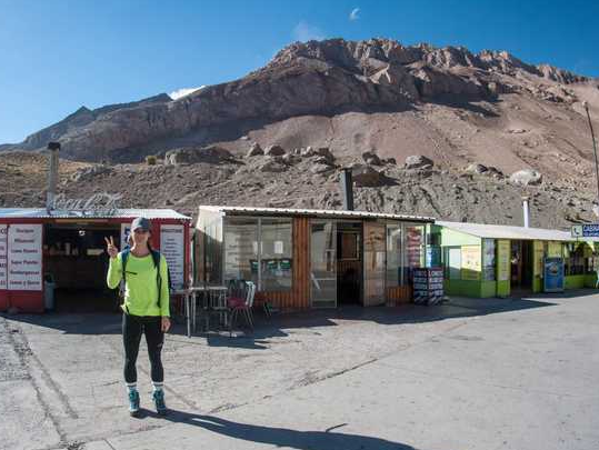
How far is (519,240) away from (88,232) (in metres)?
18.0

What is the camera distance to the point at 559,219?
39257mm

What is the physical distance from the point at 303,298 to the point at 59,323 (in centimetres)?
585

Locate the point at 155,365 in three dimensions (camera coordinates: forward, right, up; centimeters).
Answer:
(476, -140, -135)

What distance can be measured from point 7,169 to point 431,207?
1450 inches

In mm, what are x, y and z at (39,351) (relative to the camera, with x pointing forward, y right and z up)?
(7586, -4065, -1977)

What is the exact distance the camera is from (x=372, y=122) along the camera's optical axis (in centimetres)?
8141

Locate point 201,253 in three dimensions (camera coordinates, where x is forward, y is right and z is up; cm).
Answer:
(1566, -307, -91)

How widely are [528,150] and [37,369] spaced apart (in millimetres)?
78016

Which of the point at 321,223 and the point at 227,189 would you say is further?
the point at 227,189

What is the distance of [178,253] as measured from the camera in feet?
38.9

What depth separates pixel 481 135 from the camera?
79.1 m

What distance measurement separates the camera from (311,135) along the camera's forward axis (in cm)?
7966

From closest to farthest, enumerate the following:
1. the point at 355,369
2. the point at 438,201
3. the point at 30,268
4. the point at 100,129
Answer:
the point at 355,369, the point at 30,268, the point at 438,201, the point at 100,129

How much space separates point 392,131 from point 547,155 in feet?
70.2

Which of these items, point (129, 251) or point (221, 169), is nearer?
point (129, 251)

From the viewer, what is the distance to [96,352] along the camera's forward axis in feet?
25.0

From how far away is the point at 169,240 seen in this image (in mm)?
11859

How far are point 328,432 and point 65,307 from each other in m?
11.0

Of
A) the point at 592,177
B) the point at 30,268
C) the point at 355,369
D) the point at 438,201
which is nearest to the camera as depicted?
the point at 355,369

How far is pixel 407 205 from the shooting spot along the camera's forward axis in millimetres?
39978

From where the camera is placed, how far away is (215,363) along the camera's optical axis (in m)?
7.06

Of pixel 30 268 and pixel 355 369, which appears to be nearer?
pixel 355 369
